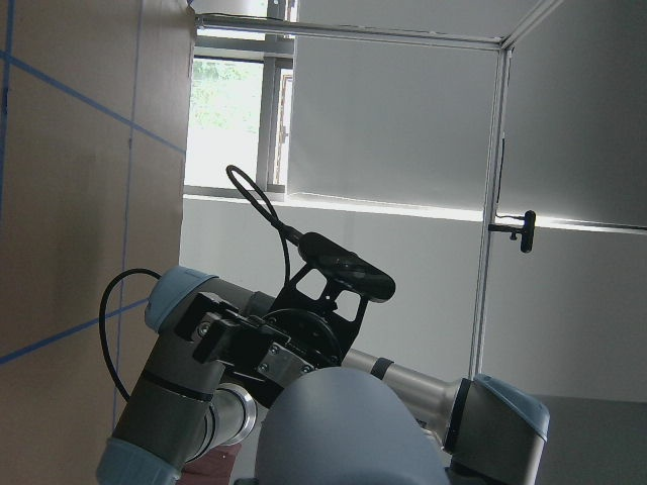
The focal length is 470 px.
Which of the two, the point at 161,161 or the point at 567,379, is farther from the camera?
the point at 567,379

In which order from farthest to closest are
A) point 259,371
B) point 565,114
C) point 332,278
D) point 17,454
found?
1. point 565,114
2. point 17,454
3. point 332,278
4. point 259,371

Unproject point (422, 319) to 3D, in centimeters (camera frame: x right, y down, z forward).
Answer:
(53.4, 40.9, 254.6)

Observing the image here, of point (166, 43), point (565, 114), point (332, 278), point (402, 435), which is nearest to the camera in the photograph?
point (402, 435)

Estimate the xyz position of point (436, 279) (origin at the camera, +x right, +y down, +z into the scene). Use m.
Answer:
(0.607, 0.188, 2.528)

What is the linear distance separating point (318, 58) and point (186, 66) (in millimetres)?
1326

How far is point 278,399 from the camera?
0.629 feet

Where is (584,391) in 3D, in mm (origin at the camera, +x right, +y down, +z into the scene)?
(1446, 815, 2591)

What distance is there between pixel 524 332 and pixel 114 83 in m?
2.380

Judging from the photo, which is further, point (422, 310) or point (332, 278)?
point (422, 310)

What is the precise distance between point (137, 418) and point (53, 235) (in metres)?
0.411

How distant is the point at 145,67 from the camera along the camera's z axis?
1.027 m

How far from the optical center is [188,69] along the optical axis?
1.332 metres

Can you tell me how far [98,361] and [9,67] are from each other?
565mm

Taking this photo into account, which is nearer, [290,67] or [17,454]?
[17,454]

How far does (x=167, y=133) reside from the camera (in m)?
1.210

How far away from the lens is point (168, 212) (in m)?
1.273

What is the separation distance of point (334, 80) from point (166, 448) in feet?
7.594

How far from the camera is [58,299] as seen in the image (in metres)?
0.763

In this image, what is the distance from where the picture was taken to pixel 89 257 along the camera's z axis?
854mm

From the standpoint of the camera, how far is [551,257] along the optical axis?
2.532m

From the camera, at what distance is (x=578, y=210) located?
2.529 m

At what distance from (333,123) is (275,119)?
40.8 cm
